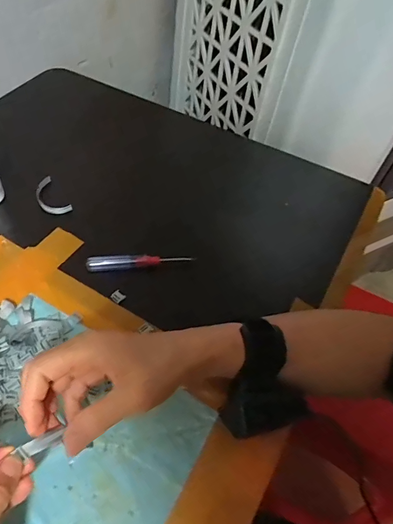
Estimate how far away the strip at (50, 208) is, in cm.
52.3
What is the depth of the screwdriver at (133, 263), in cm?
45.4
